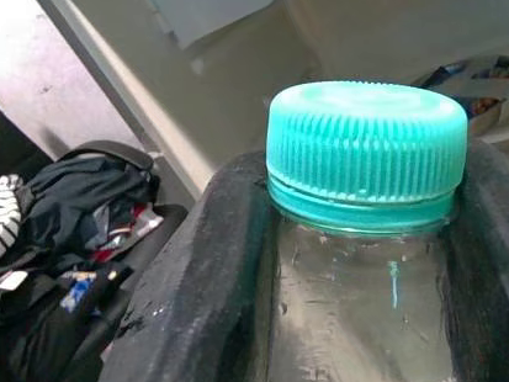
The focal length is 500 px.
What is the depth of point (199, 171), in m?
0.546
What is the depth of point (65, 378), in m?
0.880
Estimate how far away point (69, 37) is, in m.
0.477
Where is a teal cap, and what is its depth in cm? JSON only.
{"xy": [367, 139], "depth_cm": 6.7}
